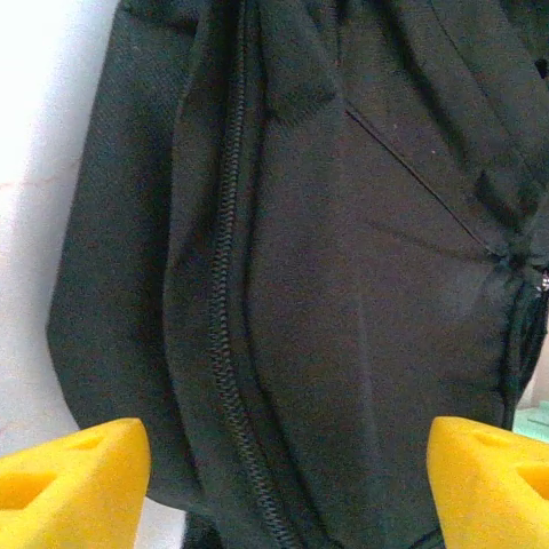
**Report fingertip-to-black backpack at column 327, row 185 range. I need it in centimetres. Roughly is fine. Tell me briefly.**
The black backpack sits 7cm from the gripper's fingertips.

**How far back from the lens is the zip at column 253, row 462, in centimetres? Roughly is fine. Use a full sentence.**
The camera is separated from the zip at column 253, row 462 by 12cm.

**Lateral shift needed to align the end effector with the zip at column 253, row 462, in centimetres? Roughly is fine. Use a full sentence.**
Measured left/right from the fingertips, the zip at column 253, row 462 sits 1cm to the left.

